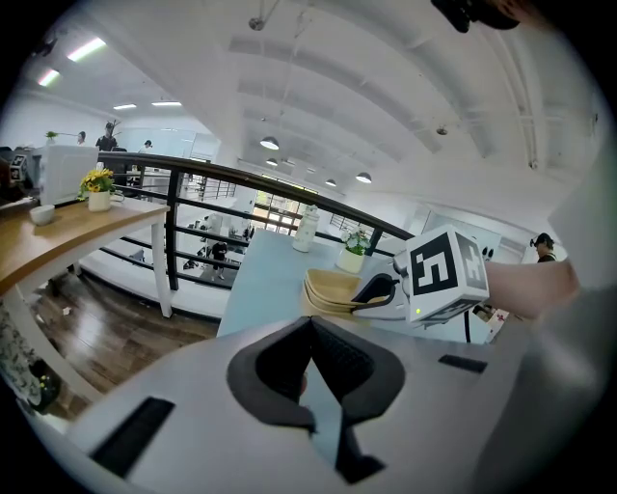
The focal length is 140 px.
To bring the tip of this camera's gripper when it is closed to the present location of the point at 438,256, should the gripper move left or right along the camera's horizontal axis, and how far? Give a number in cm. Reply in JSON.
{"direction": "right", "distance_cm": 11.7}

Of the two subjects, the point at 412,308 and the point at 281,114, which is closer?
the point at 412,308

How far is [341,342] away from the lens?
71mm

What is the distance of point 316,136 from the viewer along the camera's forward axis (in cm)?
426.2

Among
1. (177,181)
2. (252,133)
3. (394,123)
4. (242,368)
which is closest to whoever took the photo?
(242,368)

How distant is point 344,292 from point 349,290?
0.01 m

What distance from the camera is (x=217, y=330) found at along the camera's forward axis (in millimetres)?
841

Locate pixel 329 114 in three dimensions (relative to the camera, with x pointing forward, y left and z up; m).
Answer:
(3.195, -0.567, 3.601)

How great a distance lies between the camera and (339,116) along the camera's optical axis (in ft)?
10.37

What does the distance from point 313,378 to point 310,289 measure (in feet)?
0.47

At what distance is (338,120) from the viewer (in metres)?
3.32

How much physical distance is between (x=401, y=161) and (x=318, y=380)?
20.004 ft

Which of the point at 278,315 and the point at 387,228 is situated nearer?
the point at 278,315

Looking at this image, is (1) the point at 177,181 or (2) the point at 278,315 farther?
(1) the point at 177,181

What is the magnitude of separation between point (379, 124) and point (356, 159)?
1.92m

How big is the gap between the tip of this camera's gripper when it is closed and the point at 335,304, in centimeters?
13.6

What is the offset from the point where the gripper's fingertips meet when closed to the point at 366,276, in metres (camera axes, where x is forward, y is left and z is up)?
(0.126, -0.091, 0.000)

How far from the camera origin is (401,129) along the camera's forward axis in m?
2.85

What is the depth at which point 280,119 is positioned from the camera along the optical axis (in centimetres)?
369.6

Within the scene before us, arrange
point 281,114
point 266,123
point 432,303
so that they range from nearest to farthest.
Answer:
point 432,303, point 281,114, point 266,123

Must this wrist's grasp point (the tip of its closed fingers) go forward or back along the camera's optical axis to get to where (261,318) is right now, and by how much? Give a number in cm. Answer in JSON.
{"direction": "forward", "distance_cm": 11.9}

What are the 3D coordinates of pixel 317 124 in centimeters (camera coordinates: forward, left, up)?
(371.3, -27.7, 367.7)

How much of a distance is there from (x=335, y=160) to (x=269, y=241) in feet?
19.10

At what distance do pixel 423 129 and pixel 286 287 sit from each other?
4702 mm

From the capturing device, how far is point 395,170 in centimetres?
452.3

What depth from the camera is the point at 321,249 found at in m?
0.73

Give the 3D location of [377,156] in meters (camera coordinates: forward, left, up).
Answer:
(4.374, -2.408, 3.095)
